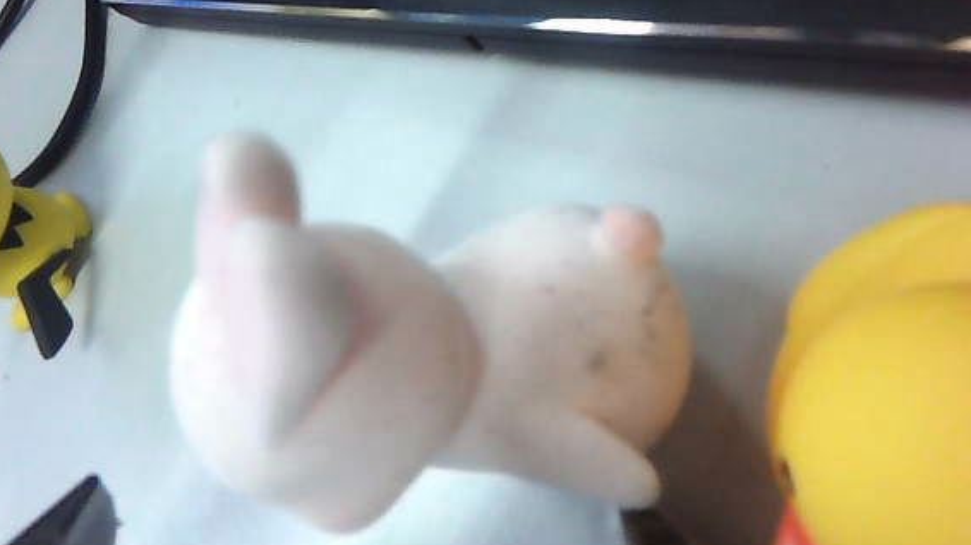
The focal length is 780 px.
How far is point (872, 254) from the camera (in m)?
0.086
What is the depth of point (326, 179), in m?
0.151
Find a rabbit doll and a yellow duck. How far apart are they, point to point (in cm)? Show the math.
Rabbit doll: at (407, 360), depth: about 8.0 cm
Yellow duck: at (877, 412), depth: about 6.2 cm
Offset across the image: about 3.8 cm
Depth offset = 8.0 - 6.2 = 1.8 cm
Distance = sqrt(offset across the image^2 + depth offset^2) = sqrt(3.8^2 + 1.8^2) = 4.2 cm
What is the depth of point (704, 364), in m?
0.108
